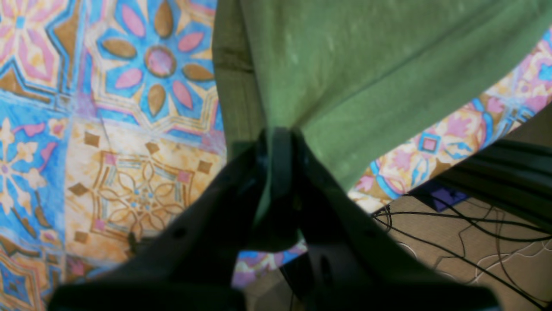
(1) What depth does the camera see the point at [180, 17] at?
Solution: about 13.3 centimetres
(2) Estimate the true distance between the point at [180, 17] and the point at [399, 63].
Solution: about 13.1 centimetres
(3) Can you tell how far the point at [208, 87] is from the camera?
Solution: about 13.9 centimetres
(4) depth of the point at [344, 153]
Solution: about 14.4 centimetres
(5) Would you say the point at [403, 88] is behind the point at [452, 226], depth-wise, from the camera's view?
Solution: no
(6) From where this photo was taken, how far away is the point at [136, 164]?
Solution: about 14.6 centimetres
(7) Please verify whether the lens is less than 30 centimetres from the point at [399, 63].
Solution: yes
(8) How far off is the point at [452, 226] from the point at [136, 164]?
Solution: about 123.7 centimetres
